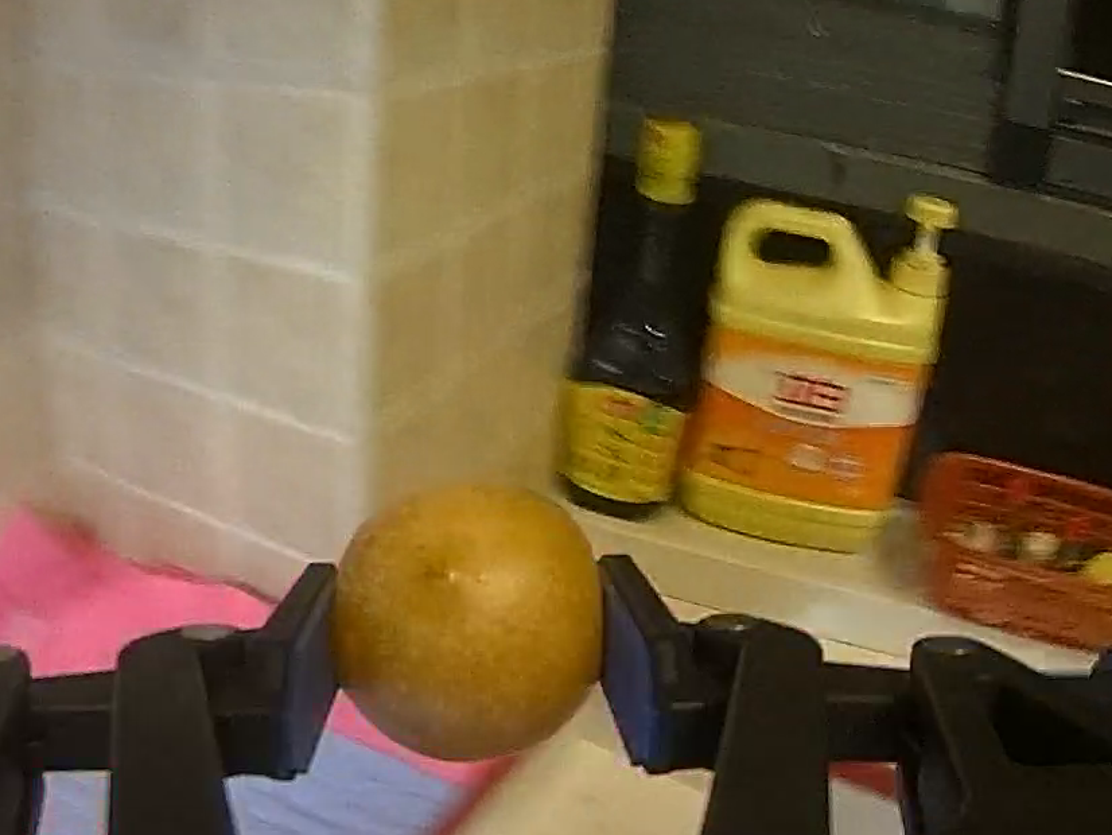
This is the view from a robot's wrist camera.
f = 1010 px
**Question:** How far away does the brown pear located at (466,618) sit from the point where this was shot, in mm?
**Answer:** 124 mm

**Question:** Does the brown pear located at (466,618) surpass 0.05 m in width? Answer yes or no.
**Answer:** No

